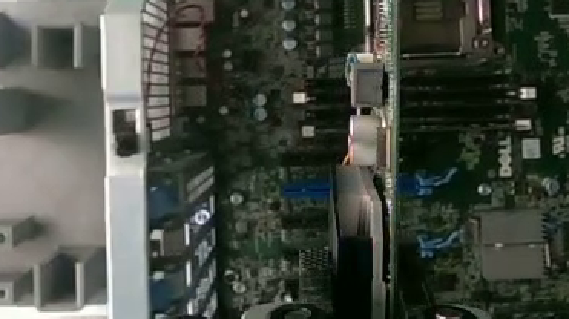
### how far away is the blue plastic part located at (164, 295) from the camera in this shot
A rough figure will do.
0.28m

